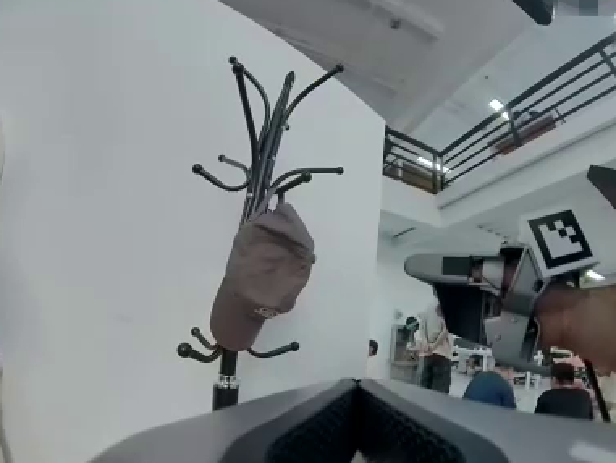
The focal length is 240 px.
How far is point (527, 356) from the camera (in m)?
0.189
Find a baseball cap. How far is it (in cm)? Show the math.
Pixel: (272, 248)
Edges: (226, 265), (301, 291)
Apparent size = √((301 − 226)² + (291 − 265)²) = 79 px
Real size ≈ 13.2 cm
Distance from the camera = focal length × real size / apparent size = 240 × 13.2 / 79 = 40.1 cm
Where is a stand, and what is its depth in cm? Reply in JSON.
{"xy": [259, 185], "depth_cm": 49.0}
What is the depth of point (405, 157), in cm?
326.3
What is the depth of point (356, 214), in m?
0.912
